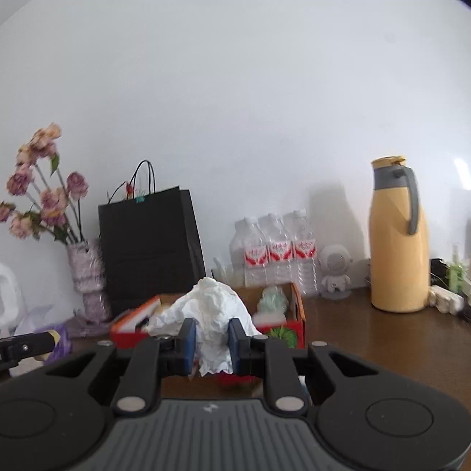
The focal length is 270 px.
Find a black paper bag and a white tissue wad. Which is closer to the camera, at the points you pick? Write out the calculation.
Black paper bag: pixel (151, 244), depth ≈ 65.7 cm
White tissue wad: pixel (211, 303), depth ≈ 13.3 cm
Comparison: 13.3 < 65.7
Closer: white tissue wad
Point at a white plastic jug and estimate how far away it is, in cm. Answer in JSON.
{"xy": [6, 311], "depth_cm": 48.4}
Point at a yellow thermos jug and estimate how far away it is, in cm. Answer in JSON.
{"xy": [399, 233], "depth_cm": 43.6}
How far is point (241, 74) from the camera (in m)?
0.638
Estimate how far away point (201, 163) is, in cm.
70.5
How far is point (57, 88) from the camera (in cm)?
74.0
